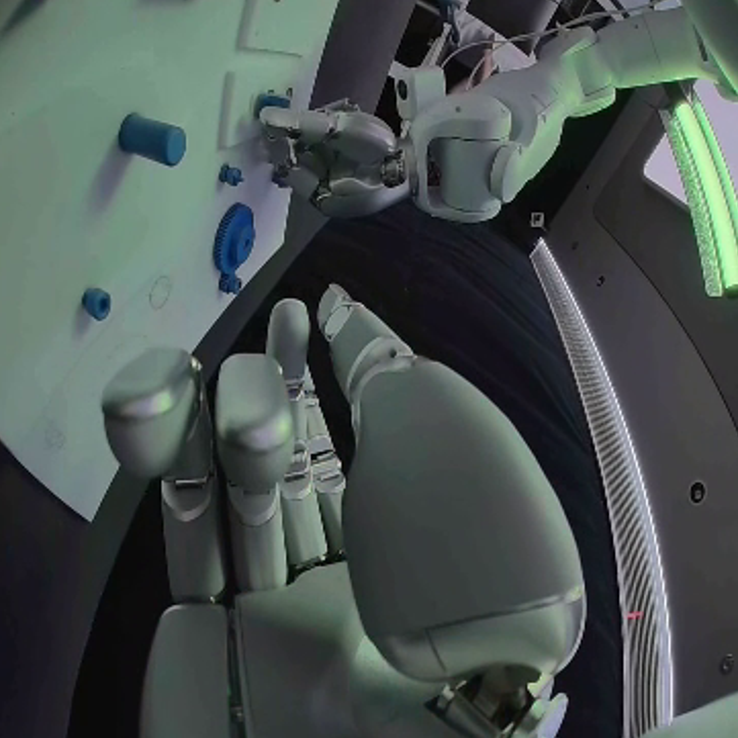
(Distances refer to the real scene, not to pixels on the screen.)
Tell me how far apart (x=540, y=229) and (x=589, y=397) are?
2.058 meters

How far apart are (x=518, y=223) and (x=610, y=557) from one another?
292.1 cm

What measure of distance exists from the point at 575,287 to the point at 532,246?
44.42 inches

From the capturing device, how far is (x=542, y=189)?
2.532 metres

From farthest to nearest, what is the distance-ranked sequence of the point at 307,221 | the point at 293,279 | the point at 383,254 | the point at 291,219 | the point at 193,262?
the point at 383,254 > the point at 293,279 > the point at 307,221 > the point at 291,219 > the point at 193,262

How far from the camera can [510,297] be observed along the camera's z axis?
5.934 feet

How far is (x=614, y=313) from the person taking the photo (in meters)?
1.499

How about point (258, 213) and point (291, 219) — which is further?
point (291, 219)

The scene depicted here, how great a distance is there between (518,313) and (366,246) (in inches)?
43.93

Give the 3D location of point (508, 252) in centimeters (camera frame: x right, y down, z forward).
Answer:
(131.3, -91.1, 236.4)

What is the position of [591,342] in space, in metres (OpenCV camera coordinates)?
(1.625, -0.190, 1.627)

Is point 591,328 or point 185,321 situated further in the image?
point 591,328

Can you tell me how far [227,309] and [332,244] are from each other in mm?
998

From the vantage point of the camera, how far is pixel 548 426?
4.102ft

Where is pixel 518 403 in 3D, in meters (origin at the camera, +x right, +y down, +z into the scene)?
(0.724, 0.126, 1.218)

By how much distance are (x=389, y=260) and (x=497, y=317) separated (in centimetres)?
72.6

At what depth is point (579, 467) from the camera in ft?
3.941

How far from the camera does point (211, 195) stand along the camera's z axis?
20.2 centimetres

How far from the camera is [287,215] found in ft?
1.295

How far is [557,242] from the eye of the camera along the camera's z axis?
243.1 cm

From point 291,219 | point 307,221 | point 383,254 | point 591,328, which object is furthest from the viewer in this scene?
point 591,328

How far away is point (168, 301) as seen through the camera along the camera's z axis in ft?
0.649

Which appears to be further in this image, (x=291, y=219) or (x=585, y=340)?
(x=585, y=340)
